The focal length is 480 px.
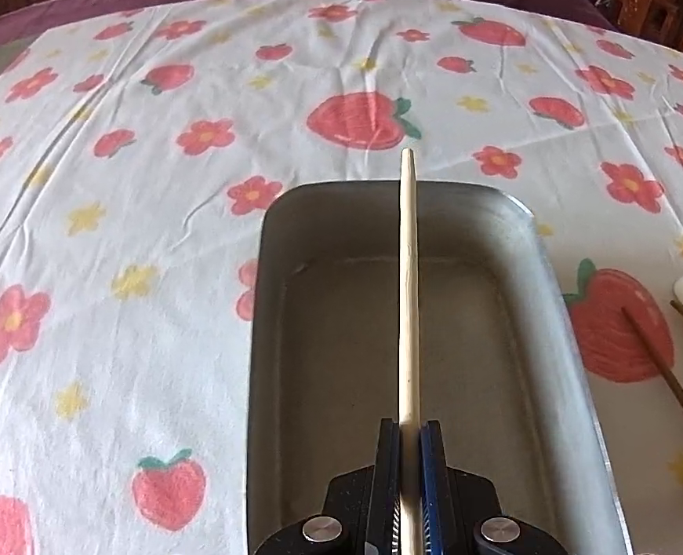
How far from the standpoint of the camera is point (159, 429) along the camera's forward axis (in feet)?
0.667

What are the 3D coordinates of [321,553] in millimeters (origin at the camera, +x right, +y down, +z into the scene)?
(-5, 46, 72)

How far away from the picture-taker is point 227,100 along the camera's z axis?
0.368 metres

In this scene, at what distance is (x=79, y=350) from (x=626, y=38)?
709 mm

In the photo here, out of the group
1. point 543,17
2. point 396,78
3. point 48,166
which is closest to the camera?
point 48,166

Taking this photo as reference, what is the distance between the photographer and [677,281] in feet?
0.820

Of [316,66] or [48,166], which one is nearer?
[48,166]

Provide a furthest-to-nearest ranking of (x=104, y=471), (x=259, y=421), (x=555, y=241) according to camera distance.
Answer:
(x=555, y=241) → (x=104, y=471) → (x=259, y=421)

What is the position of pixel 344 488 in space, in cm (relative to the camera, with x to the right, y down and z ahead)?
(0.0, 4.4, 9.4)

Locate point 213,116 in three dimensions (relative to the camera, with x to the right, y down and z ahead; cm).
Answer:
(-10.2, -12.5, 35.4)

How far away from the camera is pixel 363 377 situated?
0.714ft

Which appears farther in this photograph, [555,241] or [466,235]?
[555,241]

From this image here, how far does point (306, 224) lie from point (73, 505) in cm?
17.4

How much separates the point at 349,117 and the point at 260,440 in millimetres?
259

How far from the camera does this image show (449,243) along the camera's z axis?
248mm

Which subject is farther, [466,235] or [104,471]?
[466,235]

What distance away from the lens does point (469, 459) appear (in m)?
0.191

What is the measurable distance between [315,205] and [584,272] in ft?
0.530

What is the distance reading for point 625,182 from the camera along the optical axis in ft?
1.033

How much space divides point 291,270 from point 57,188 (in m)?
0.207

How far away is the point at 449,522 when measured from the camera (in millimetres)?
76

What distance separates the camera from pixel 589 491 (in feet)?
0.479

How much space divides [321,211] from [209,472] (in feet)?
0.424
